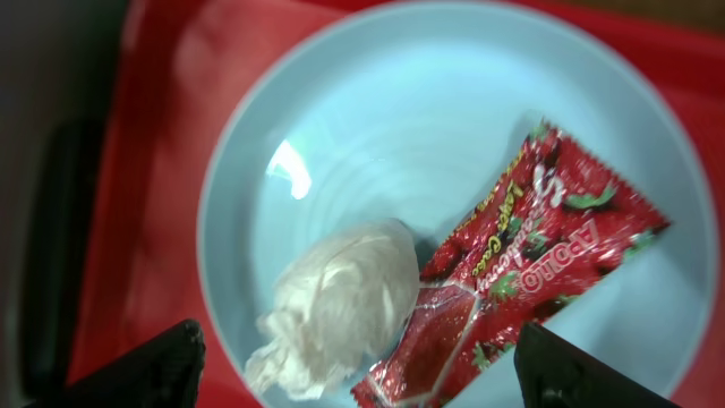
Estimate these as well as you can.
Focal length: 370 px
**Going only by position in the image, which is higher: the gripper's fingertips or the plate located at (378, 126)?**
the plate located at (378, 126)

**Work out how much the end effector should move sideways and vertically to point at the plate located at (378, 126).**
right 8 millimetres and up 37 millimetres

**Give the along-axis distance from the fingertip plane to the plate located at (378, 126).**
79 millimetres

